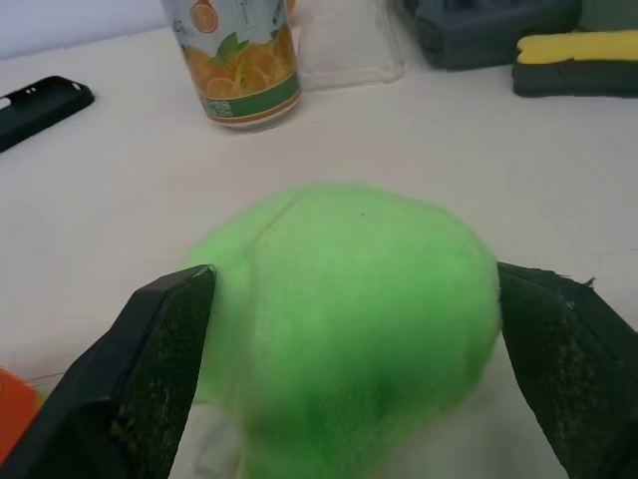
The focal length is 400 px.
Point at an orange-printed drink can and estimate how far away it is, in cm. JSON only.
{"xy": [234, 55], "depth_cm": 22.2}
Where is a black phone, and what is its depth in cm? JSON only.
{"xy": [39, 100], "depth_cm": 33.0}
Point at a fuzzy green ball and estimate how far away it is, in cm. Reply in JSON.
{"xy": [344, 309], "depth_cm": 8.2}
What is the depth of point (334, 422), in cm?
8.1
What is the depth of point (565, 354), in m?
0.070
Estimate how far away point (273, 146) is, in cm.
24.4
